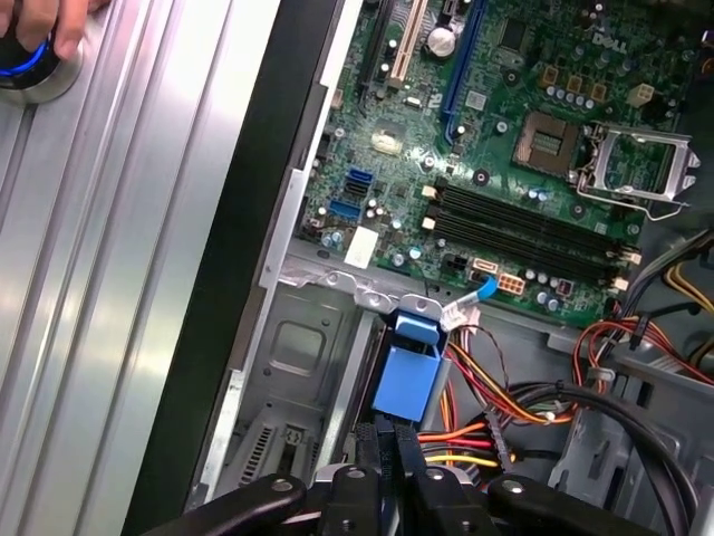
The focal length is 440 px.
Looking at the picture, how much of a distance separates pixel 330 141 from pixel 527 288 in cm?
17.4

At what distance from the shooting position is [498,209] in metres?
0.310

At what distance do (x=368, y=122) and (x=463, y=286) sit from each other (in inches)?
5.30

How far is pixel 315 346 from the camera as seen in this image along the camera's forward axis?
0.328 metres

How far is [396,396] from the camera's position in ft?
0.572

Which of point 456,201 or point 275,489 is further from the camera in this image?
point 456,201

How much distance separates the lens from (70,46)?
29.6 centimetres

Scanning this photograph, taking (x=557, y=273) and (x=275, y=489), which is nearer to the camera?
(x=275, y=489)

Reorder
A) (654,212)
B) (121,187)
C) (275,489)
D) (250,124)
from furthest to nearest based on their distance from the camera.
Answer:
(121,187) → (654,212) → (250,124) → (275,489)

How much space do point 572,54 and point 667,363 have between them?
0.730ft

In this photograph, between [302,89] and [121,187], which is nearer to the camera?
[302,89]

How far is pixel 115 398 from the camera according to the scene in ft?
1.080

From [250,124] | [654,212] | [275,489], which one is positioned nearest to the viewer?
[275,489]

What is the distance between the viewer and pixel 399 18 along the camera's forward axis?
12.03 inches

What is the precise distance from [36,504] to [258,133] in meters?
0.351

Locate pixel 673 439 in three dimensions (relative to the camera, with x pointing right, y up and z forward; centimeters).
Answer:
(17.4, -9.1, 24.0)

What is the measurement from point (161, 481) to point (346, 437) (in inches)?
2.75

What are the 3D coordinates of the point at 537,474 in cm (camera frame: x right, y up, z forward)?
(13.8, -15.3, 33.5)

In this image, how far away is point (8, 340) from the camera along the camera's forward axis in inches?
12.73

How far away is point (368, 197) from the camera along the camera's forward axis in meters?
0.312

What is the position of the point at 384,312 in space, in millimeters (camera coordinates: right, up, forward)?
(11, -15, 173)

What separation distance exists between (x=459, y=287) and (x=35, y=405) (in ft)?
1.076

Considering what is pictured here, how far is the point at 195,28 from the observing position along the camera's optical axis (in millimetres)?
323
